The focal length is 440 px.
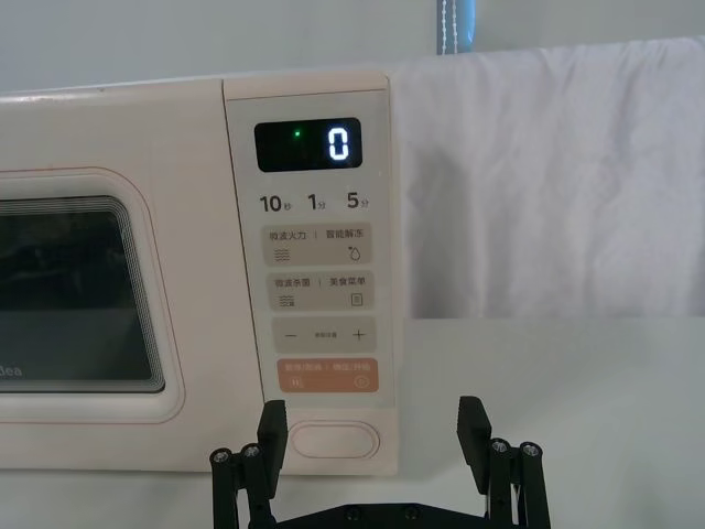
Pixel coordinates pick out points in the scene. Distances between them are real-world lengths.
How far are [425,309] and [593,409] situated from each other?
0.928ft

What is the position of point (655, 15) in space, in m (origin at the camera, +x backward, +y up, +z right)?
(-0.615, 0.359, 0.435)

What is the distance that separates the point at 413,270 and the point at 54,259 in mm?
433

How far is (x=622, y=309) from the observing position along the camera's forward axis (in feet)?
1.91

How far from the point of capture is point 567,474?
0.947ft

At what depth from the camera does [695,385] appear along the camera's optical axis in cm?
37.2

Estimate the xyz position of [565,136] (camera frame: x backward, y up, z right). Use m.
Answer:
(-0.524, 0.159, 0.260)

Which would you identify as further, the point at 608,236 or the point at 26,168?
the point at 608,236

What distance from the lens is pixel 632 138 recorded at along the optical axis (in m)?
0.52

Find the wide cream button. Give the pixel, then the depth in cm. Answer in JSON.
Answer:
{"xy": [336, 442], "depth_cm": 27.0}

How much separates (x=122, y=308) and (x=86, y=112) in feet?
0.36

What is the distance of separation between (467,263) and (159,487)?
43.8cm

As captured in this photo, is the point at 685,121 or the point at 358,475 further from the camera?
the point at 685,121

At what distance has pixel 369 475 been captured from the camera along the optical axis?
295 mm

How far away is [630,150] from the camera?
520 millimetres

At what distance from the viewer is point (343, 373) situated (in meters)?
0.25

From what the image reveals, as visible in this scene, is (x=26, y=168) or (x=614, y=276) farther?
(x=614, y=276)

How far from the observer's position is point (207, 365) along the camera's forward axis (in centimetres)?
26.0
